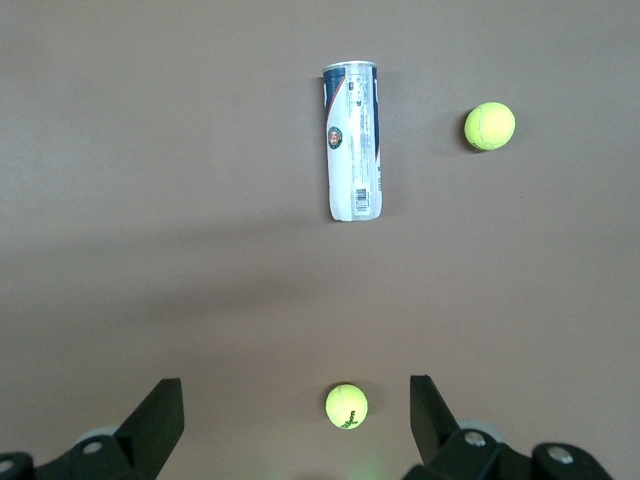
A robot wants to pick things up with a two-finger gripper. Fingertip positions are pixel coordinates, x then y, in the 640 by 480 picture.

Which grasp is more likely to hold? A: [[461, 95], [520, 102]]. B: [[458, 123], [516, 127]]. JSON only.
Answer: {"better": "B", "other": "slips"}

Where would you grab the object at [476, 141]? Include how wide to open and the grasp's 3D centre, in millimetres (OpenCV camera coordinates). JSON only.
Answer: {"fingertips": [[482, 96], [490, 156]], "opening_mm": 85, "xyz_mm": [235, -164, 551]}

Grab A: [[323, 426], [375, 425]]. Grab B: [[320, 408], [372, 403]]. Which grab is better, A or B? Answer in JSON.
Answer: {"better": "B", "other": "misses"}

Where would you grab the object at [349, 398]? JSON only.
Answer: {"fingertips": [[320, 407], [372, 400]]}

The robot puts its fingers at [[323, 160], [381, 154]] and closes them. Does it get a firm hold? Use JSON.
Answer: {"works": true}

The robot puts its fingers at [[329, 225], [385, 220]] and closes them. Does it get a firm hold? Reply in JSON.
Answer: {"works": false, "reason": "slips"}

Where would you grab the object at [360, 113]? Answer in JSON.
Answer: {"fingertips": [[320, 146], [383, 143]]}

